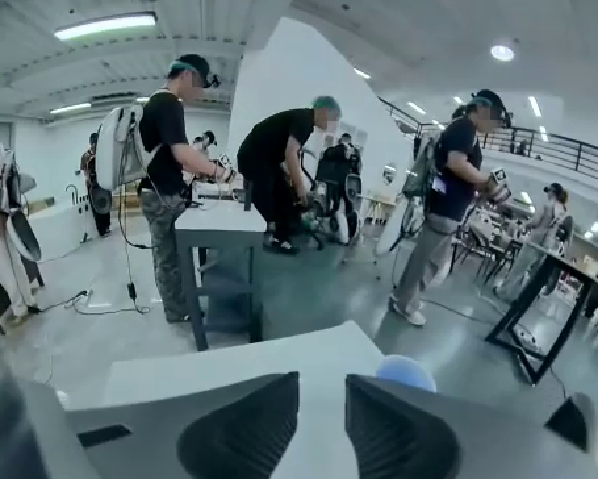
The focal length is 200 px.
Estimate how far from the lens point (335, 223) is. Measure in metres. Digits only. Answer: 2.416
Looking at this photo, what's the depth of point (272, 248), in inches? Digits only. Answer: 81.0
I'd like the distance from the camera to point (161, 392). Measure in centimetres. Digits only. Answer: 17.6
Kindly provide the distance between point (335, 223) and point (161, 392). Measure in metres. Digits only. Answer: 2.357
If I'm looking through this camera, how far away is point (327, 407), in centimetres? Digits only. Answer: 18.8
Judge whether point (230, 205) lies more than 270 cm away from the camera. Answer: no
